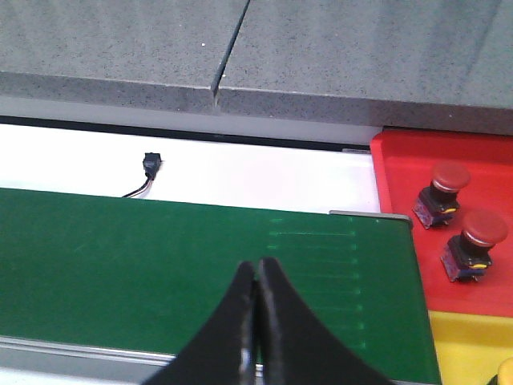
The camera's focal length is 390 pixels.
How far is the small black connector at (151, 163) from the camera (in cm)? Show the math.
Real size ≈ 3.3 cm
Endpoints: (147, 177), (154, 153)
Size in the image = sqrt((154 - 147)^2 + (177 - 153)^2) = 25 px
Depth = focal length * real size / size in the image = 390 * 3.3 / 25 = 51.5 cm
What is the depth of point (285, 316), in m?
0.083
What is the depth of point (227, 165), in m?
0.534
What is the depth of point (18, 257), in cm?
35.2
